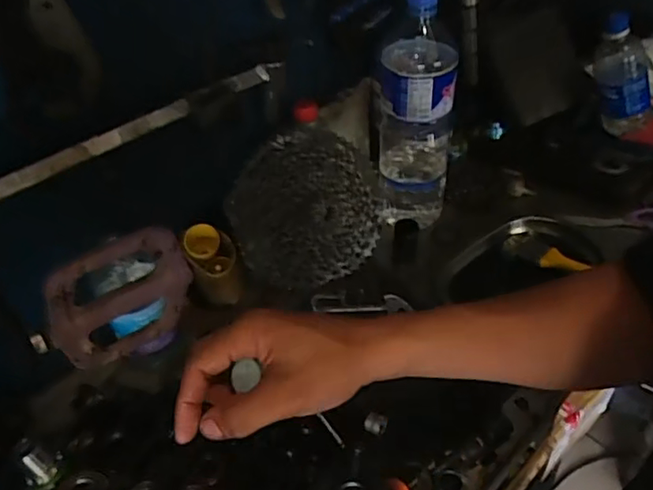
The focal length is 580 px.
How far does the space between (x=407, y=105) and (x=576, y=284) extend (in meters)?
0.332

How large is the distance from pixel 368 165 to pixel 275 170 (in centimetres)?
13.0

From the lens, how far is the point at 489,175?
87.3 cm

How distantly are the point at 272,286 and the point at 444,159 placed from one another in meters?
0.291

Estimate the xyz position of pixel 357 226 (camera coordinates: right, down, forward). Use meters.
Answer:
(0.039, -0.024, 0.741)

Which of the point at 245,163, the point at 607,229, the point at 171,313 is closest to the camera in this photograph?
the point at 171,313

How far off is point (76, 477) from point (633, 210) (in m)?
0.746

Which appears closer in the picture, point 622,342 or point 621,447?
point 622,342

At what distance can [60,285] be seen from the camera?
354 millimetres

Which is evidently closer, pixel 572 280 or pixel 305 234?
pixel 572 280

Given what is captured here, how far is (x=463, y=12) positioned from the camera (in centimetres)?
81.4

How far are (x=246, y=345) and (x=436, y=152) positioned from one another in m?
0.544

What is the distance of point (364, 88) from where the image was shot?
79.5 centimetres

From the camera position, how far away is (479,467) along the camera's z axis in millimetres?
554

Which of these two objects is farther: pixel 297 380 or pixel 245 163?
pixel 245 163

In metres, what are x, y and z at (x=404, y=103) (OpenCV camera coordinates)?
(0.094, -0.170, 0.701)

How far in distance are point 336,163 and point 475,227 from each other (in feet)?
0.761

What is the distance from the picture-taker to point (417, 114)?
682 mm

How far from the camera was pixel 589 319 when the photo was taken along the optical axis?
1.302ft

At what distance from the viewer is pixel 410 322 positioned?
38.9 centimetres

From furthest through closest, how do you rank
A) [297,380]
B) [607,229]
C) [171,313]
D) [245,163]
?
[607,229], [245,163], [171,313], [297,380]

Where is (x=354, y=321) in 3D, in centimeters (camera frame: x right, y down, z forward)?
(1.9, 5.1, 38.7)

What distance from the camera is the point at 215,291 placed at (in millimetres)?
704
